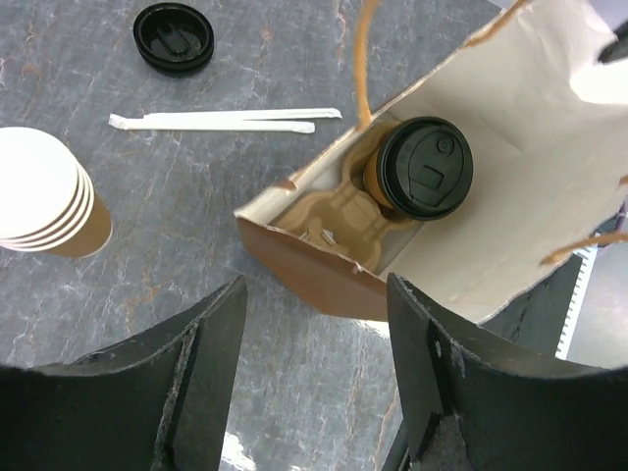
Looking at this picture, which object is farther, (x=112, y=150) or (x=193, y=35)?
(x=193, y=35)

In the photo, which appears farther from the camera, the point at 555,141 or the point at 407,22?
the point at 407,22

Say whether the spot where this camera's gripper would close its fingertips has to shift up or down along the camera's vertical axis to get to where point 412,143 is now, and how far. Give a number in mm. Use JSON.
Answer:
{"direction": "up", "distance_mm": 96}

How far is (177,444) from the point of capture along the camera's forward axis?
0.079m

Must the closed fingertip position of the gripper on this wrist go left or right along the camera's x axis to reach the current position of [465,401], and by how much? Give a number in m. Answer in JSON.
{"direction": "right", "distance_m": 0.028}

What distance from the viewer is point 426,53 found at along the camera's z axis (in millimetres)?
548

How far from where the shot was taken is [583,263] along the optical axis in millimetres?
493

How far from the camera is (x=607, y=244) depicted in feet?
1.671

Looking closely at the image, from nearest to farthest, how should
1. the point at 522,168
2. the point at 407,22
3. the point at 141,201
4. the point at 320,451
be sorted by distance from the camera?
1. the point at 522,168
2. the point at 320,451
3. the point at 141,201
4. the point at 407,22

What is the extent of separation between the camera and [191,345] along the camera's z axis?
0.088 metres

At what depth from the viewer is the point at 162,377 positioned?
2.83 inches

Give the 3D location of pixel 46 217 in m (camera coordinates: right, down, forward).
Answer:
(-0.201, -0.014, 0.280)

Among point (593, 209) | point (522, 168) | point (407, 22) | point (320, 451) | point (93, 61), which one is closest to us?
point (593, 209)

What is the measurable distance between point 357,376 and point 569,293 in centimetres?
29.1

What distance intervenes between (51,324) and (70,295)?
31mm

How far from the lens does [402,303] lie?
0.120 m

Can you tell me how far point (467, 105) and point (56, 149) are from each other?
0.324m

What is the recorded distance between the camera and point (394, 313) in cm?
13.2

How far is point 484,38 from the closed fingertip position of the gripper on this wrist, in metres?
0.218

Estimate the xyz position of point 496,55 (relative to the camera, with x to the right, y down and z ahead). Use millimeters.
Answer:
(121, -125, 262)

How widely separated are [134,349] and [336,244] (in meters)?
0.295

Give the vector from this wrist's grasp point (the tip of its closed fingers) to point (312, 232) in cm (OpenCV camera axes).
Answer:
(-0.5, -2.3, 21.3)

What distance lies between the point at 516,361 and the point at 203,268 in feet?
1.251

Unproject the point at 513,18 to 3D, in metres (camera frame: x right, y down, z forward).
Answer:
(0.122, -0.138, 0.239)

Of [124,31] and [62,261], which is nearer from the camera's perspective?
[62,261]

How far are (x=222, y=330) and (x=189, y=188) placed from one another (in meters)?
0.353

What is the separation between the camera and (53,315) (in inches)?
14.88
